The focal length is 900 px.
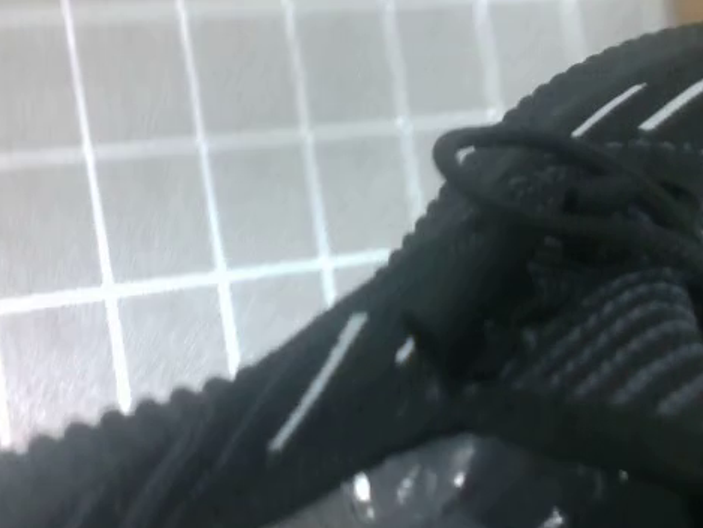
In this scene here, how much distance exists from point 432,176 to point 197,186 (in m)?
0.092

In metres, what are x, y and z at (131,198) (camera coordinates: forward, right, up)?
(0.324, -0.078, 0.023)

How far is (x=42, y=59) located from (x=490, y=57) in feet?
0.559

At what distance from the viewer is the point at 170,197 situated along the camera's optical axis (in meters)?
0.327

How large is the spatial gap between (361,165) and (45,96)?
4.55 inches

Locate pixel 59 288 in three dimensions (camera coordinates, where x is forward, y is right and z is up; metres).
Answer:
(0.314, -0.101, -0.009)

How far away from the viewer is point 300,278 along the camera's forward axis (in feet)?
1.105

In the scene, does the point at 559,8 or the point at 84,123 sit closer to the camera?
the point at 84,123

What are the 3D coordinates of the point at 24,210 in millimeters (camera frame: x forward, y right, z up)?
(314, -112, 18)

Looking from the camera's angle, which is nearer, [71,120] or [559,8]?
[71,120]

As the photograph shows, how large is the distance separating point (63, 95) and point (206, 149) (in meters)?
0.052

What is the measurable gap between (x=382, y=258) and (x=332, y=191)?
0.032 metres

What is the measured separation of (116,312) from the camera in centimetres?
31.8

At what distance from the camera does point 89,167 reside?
32.1cm

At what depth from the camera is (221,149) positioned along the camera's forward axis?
334mm

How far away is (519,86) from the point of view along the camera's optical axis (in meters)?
0.369

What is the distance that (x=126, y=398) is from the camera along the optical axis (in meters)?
0.316

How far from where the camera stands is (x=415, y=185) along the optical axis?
35.3 centimetres

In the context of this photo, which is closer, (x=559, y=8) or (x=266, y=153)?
(x=266, y=153)

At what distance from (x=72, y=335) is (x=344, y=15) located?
0.157 m

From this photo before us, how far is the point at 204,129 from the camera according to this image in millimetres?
333
